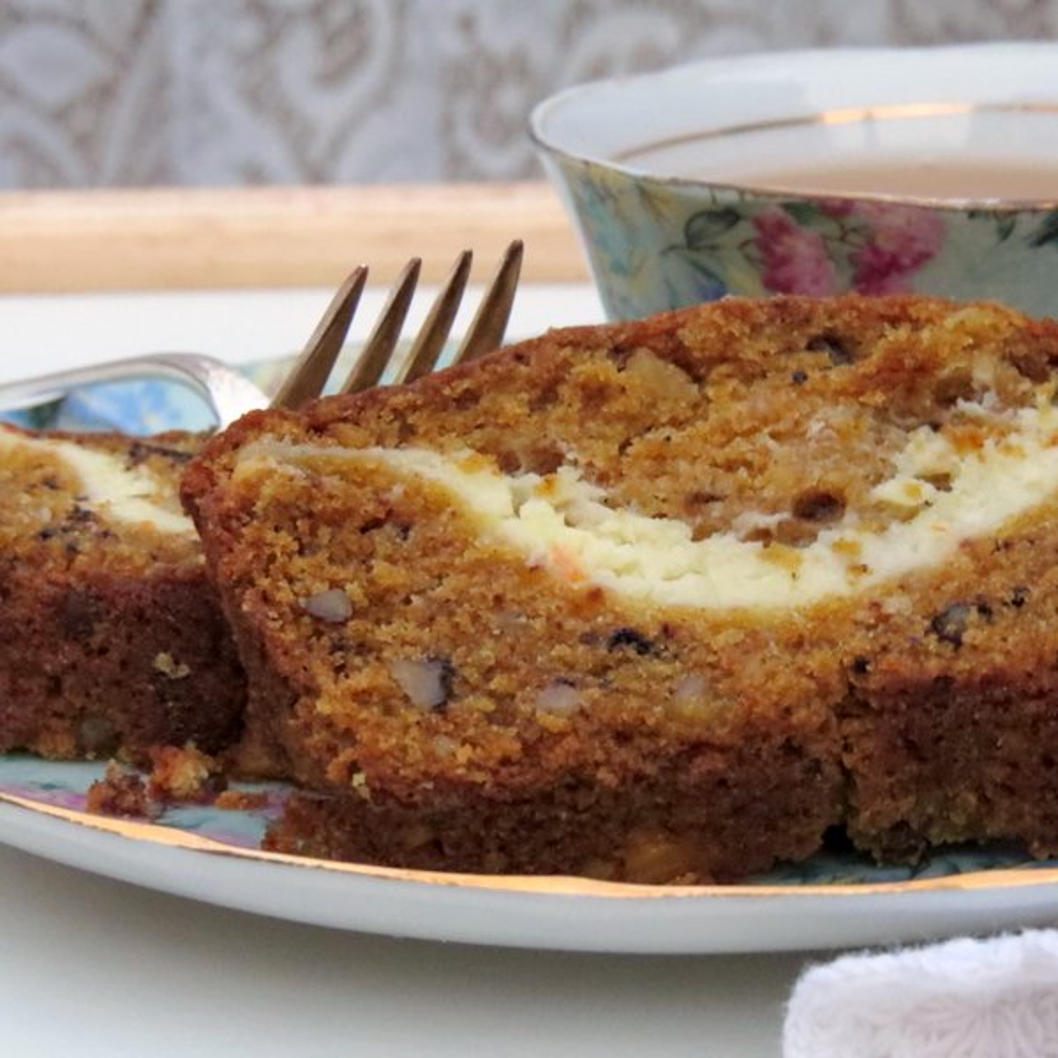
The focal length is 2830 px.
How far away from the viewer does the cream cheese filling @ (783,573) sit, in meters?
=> ~0.241 m
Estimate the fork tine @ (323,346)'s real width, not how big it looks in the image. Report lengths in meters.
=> ~0.003 m
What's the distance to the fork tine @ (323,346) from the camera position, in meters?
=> ~0.271 m
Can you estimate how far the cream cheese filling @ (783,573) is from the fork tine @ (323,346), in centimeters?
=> ~5.7 cm
